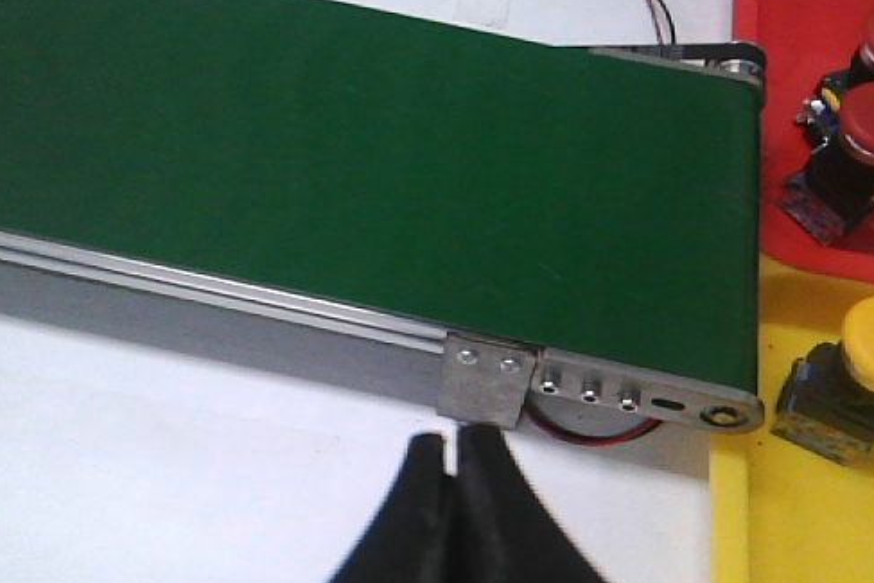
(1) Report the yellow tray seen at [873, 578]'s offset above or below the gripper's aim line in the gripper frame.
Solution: down 6.4 in
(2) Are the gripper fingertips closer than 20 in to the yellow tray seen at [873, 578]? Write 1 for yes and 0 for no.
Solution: 1
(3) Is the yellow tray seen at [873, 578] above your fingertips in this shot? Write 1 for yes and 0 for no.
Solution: 0
